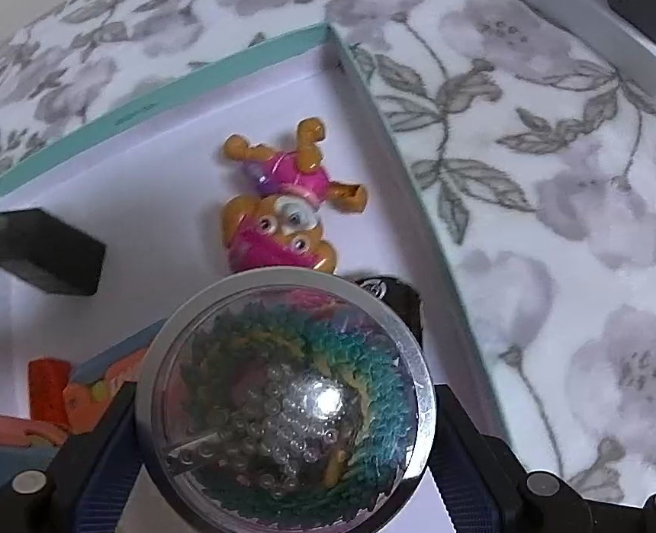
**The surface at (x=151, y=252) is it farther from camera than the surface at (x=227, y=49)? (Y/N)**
N

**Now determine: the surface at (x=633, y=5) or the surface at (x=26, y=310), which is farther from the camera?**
the surface at (x=26, y=310)

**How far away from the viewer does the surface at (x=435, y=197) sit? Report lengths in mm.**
approximately 206mm

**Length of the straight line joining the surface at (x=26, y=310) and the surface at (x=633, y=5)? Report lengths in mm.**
approximately 370mm

